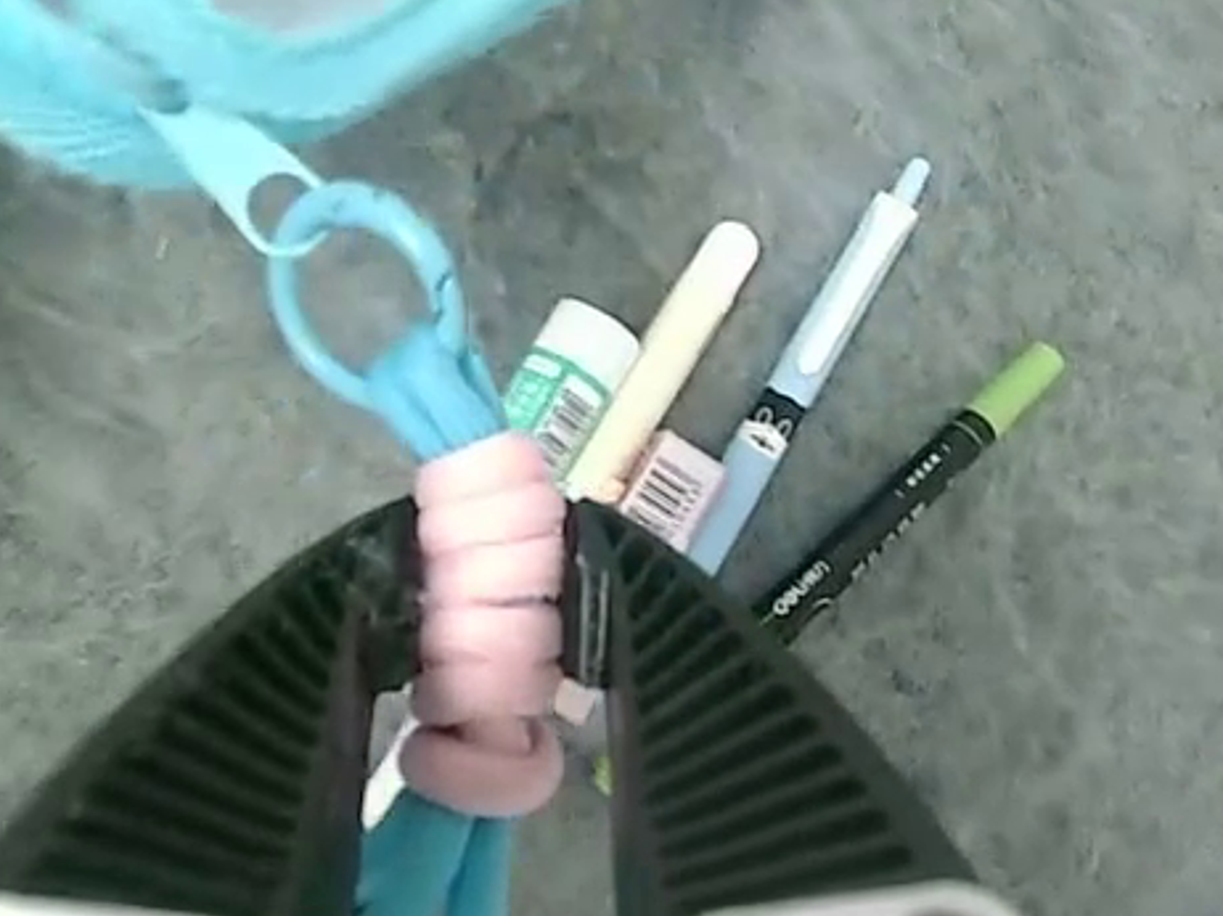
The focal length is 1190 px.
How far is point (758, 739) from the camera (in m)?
0.096
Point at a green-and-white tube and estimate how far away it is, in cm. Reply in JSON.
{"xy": [567, 382], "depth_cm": 23.4}
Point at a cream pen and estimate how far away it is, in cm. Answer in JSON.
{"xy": [663, 342], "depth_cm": 24.7}
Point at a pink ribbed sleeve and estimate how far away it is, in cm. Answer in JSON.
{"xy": [485, 618], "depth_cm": 12.5}
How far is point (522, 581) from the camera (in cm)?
12.7
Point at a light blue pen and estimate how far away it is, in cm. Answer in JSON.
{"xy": [819, 342], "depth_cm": 25.7}
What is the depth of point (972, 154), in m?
0.282
